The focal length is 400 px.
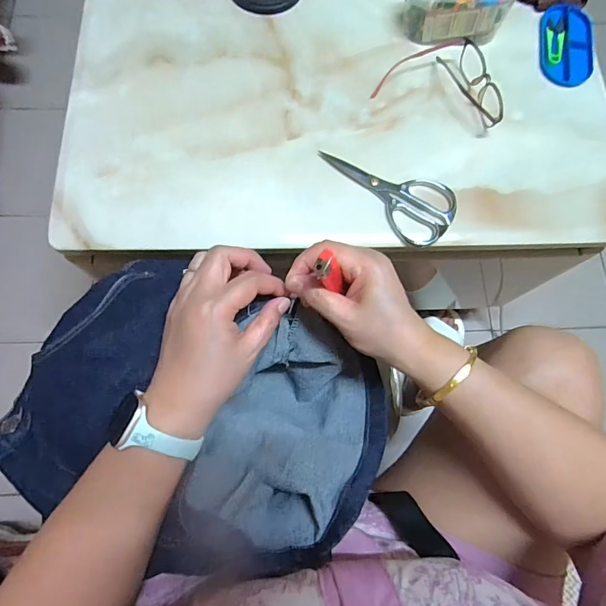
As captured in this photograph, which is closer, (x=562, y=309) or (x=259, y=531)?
(x=259, y=531)

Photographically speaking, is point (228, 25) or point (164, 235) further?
point (228, 25)

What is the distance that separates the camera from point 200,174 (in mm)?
501

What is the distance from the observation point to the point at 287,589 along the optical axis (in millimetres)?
256

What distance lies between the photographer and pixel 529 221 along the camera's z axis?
51.9 centimetres

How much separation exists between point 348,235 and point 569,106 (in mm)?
361

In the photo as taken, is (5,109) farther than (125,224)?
Yes

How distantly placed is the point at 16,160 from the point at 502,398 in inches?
46.54

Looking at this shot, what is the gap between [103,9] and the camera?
0.563 meters

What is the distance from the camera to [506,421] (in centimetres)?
31.4

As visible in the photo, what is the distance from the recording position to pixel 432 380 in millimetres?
326

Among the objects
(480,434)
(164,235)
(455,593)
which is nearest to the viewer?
(455,593)

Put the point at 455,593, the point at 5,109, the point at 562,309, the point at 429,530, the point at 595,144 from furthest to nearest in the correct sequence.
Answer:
the point at 5,109 > the point at 562,309 > the point at 595,144 > the point at 429,530 > the point at 455,593

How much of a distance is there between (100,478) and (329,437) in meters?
0.185

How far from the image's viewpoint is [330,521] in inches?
12.87

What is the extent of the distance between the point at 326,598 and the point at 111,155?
20.20 inches

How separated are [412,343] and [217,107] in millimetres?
402

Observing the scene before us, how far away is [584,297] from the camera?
0.907 metres

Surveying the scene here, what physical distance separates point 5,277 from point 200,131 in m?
0.729

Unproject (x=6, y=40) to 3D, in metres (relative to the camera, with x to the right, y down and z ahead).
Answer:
(-0.669, -0.593, 0.907)

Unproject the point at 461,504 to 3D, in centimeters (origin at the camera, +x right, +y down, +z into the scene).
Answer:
(15.5, 19.8, 39.5)

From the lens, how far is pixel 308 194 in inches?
19.92

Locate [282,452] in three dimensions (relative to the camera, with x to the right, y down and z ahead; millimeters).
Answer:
(-17, 125, 337)
